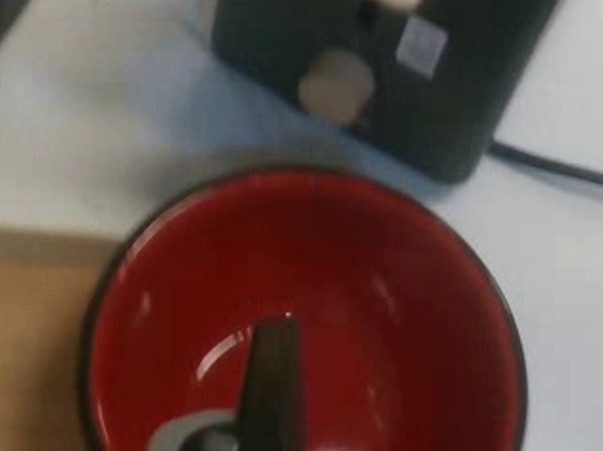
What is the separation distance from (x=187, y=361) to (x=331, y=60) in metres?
0.134

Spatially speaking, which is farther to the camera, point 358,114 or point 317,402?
point 358,114

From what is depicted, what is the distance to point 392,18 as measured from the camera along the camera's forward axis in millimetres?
438

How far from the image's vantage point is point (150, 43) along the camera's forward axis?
529 mm

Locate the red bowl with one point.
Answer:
[304, 325]

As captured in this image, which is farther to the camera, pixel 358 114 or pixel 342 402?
pixel 358 114

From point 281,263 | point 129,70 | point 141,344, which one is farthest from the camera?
point 129,70

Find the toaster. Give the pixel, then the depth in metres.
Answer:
(427,8), 0.425 metres

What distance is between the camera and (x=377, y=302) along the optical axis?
0.457m

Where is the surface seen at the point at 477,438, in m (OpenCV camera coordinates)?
(0.061, 0.074, 0.411)

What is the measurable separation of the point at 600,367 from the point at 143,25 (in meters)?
0.253

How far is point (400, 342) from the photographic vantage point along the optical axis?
0.452 meters

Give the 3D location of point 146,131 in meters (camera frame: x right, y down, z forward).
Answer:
(-0.067, -0.041, 0.506)

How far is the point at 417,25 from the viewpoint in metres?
0.435

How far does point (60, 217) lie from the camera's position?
47.9 cm

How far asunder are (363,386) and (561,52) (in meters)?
0.212

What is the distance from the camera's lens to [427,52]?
0.444 metres

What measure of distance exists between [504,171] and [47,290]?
20.8 centimetres

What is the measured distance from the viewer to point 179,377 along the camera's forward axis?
437 millimetres
